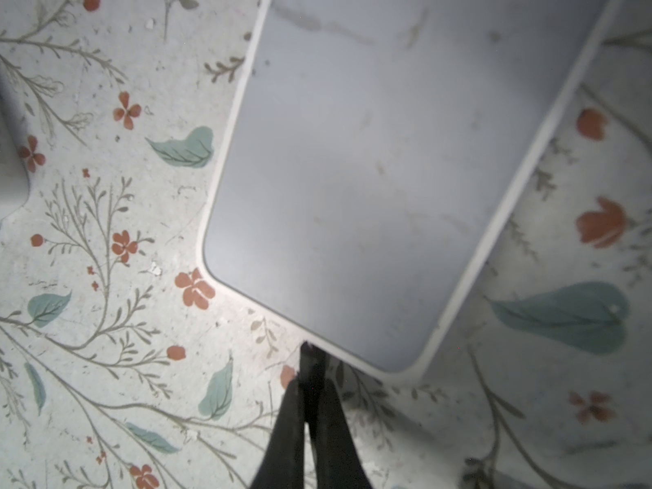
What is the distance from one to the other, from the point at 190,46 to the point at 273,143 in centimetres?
5.1

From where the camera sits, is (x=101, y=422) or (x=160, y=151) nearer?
(x=160, y=151)

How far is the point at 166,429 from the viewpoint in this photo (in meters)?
0.12

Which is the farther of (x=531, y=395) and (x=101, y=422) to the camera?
(x=101, y=422)

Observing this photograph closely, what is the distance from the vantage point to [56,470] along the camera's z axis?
0.14 meters

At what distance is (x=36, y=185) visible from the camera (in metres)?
0.11

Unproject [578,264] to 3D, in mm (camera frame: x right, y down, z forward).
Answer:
(69, 5, 79)

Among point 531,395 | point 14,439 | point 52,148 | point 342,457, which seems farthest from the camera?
point 14,439

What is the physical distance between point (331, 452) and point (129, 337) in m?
0.10

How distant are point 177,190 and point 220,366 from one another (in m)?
0.07

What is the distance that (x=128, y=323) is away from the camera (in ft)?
0.38

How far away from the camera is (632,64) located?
2.76 inches

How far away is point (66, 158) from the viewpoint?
0.357ft

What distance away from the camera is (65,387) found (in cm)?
13.0

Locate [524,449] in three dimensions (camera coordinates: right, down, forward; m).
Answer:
(0.061, 0.059, 0.090)

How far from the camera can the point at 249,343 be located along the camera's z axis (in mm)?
104

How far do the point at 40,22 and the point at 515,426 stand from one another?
220 mm

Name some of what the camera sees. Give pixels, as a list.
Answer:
- flat white switch (379,169)
- thin black plug (311,360)
